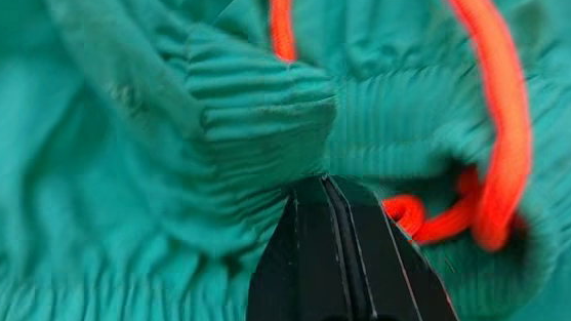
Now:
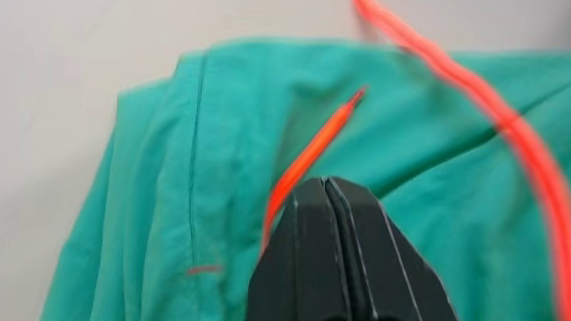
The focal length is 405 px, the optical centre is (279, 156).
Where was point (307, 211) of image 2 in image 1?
on the gripper
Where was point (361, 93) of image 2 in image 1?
out of view
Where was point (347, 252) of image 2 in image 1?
on the gripper
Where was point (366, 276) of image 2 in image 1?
on the gripper
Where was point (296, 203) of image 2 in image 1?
on the gripper
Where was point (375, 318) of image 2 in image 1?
on the gripper
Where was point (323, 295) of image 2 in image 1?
on the gripper
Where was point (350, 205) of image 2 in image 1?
on the gripper
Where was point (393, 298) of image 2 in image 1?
on the gripper
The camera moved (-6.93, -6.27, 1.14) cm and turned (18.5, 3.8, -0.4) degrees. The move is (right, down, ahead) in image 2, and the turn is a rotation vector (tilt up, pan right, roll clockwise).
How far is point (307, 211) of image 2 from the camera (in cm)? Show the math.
Same point in image 1: it moves with the camera, so can't triangulate
Depth ~ 7.4 cm
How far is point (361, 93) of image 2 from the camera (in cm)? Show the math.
Same point in image 1: out of view, so can't triangulate
Depth ~ 13.6 cm
